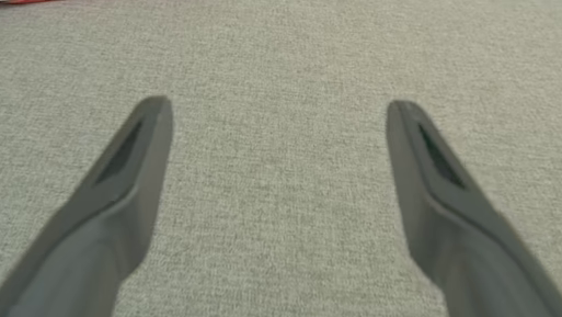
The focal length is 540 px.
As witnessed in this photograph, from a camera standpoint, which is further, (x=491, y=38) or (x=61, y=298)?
(x=491, y=38)

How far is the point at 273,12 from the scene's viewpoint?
33.2cm

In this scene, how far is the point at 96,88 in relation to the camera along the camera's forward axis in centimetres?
25.5

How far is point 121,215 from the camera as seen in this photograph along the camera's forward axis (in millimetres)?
80

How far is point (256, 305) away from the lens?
194mm

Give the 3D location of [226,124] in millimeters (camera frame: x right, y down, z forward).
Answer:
(-26, -16, 249)

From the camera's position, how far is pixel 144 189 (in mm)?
86

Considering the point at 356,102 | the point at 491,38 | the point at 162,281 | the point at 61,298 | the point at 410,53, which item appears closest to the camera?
the point at 61,298

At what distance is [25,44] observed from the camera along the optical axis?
0.898 feet

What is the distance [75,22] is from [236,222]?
0.536 feet

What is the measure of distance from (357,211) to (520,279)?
0.510 ft

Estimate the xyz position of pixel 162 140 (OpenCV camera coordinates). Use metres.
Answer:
(-0.021, -0.003, 0.095)

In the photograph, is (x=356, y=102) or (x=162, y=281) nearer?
(x=162, y=281)

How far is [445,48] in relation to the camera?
0.329 meters

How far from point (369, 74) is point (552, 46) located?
0.145 meters

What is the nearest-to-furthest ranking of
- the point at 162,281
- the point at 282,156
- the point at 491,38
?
the point at 162,281
the point at 282,156
the point at 491,38

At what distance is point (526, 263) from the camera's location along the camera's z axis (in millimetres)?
74

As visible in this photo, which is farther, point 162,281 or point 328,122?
point 328,122

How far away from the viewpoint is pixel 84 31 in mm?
289

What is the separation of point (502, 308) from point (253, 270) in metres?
0.140

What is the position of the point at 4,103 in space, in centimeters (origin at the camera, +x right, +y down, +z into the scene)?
(-12.9, -2.5, 24.0)

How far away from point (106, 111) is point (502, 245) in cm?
20.5
